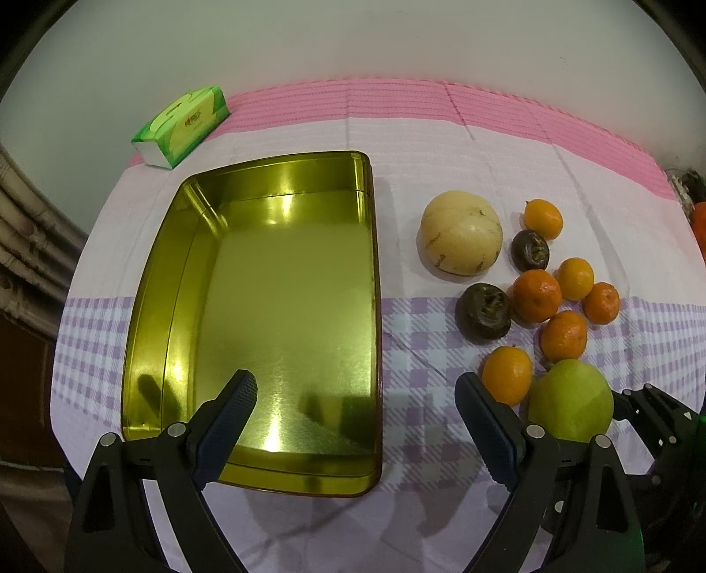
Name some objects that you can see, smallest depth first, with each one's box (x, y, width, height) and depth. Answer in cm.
1. orange fruit: [481, 346, 52, 61]; 14.5 cm
2. orange fruit: [540, 311, 48, 51]; 14.8 cm
3. orange fruit: [511, 269, 51, 54]; 16.2 cm
4. dark brown fruit: [455, 283, 56, 58]; 16.6 cm
5. pale yellow melon: [420, 190, 83, 86]; 16.8 cm
6. orange fruit: [556, 257, 38, 44]; 16.8 cm
7. dark brown fruit: [511, 229, 39, 43]; 18.8 cm
8. orange fruit: [524, 199, 39, 41]; 19.3 cm
9. gold metal tray: [121, 151, 261, 345]; 21.4 cm
10. green tissue box: [132, 86, 98, 82]; 25.0 cm

